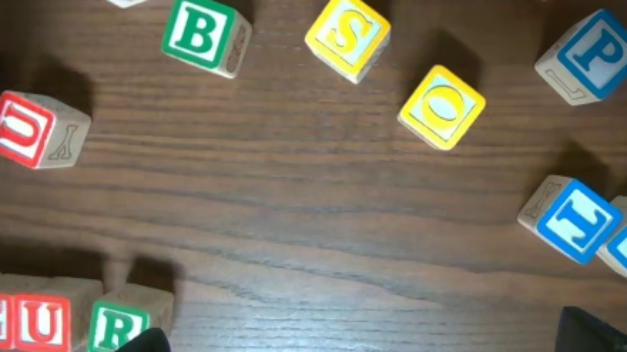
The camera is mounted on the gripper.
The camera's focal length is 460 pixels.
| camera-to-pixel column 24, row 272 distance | 27.7 cm. |
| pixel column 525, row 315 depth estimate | 23.9 cm. |
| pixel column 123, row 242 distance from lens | 26.8 cm. |
